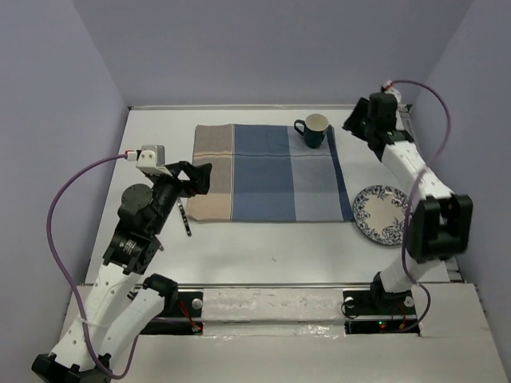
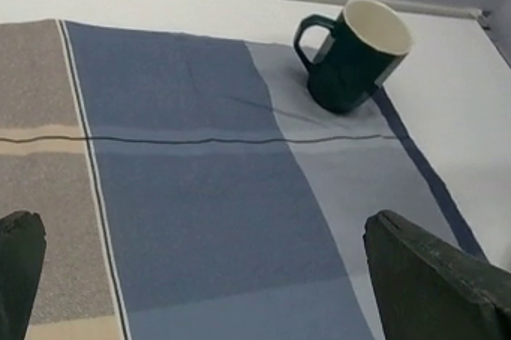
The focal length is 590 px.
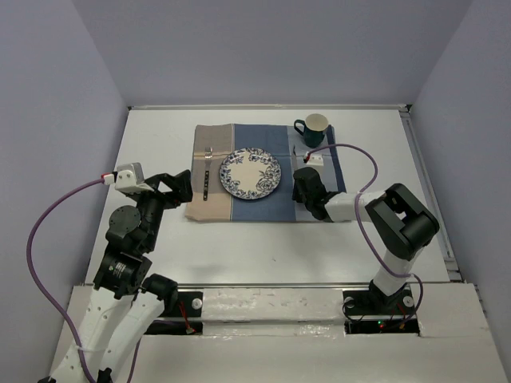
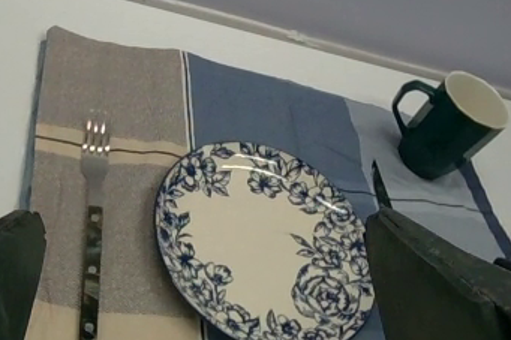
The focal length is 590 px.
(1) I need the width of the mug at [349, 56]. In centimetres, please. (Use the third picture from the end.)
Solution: Close to 11.3 cm.
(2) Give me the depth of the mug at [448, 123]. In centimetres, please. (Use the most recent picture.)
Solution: Estimated at 62.2 cm.
